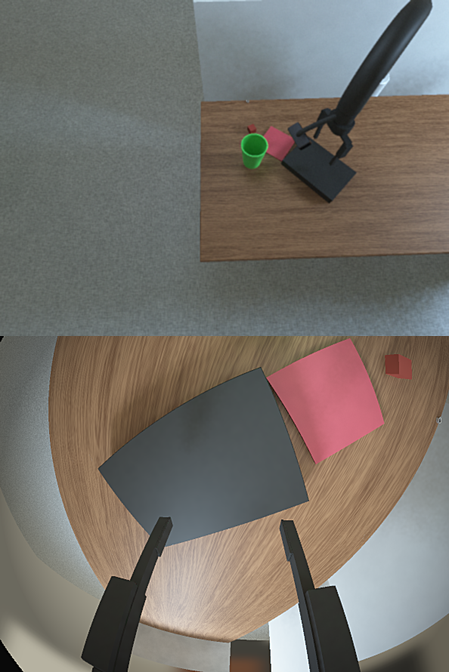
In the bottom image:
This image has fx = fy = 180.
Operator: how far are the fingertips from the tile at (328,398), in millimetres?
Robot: 148 mm.
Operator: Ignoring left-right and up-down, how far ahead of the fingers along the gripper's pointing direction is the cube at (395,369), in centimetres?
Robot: 3.9 cm.
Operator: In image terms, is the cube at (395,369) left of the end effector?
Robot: No.
